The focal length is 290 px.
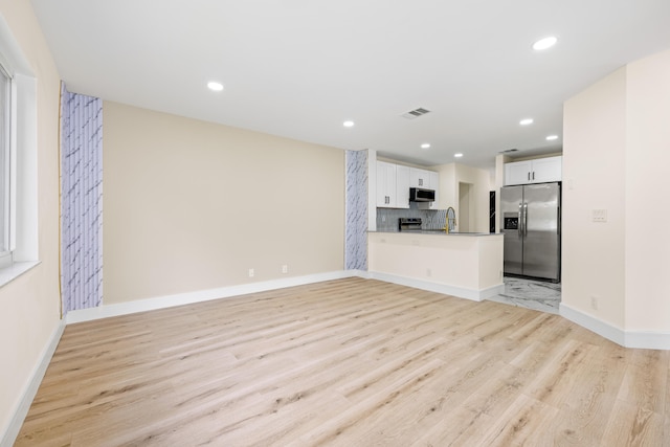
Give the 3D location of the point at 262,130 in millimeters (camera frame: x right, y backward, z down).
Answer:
(-1143, -4566, -1463)

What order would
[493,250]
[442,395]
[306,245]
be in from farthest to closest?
1. [306,245]
2. [493,250]
3. [442,395]

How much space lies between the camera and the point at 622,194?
2.71 meters

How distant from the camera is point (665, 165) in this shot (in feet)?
8.29

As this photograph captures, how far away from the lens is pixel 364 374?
2.16 m

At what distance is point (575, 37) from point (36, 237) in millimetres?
4322

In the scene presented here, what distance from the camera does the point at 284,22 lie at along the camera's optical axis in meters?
2.11

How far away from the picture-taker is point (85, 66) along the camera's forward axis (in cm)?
271

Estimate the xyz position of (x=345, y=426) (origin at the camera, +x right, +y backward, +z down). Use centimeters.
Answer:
(6, -161, 112)

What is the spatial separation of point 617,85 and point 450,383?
10.3ft

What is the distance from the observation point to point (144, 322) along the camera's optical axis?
3.24 metres

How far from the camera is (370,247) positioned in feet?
19.2

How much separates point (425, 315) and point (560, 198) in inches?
147

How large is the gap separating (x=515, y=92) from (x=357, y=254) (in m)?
3.78

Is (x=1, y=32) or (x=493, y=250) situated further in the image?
(x=493, y=250)

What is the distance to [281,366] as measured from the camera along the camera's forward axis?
2.28m

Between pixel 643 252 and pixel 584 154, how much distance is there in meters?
1.13

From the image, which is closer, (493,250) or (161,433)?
(161,433)

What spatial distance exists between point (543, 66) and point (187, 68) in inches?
129

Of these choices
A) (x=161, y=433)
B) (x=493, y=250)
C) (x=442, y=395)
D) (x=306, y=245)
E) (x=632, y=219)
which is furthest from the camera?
(x=306, y=245)

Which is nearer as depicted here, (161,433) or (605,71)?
(161,433)

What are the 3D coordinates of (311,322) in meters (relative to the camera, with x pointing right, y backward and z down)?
(-0.26, -3.26, 1.11)

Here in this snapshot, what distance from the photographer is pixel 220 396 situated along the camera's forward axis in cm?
190
